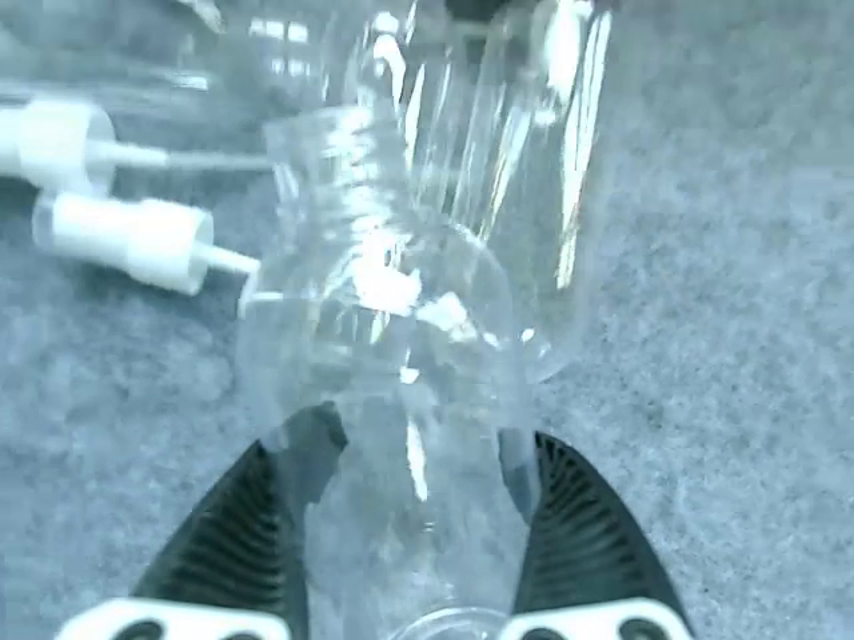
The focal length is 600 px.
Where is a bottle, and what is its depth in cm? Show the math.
Pixel: (526, 159)
Edges: (455, 186), (581, 191)
Apparent size = √((581 − 455)² + (191 − 186)²) = 126 px
Real size ≈ 4.1 cm
Distance = focal length × real size ÷ apparent size = 600 × 4.1 ÷ 126 = 19.5 cm
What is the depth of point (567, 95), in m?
0.19
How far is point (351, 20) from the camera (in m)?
0.18
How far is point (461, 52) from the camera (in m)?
0.18
